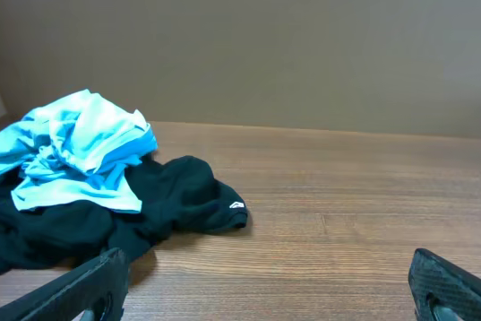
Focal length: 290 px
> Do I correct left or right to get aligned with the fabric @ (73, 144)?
Left.
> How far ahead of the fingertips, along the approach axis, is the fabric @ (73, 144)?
238 mm.
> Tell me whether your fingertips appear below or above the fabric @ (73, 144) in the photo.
Below.
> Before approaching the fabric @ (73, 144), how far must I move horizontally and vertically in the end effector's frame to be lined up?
231 mm left / 59 mm down.
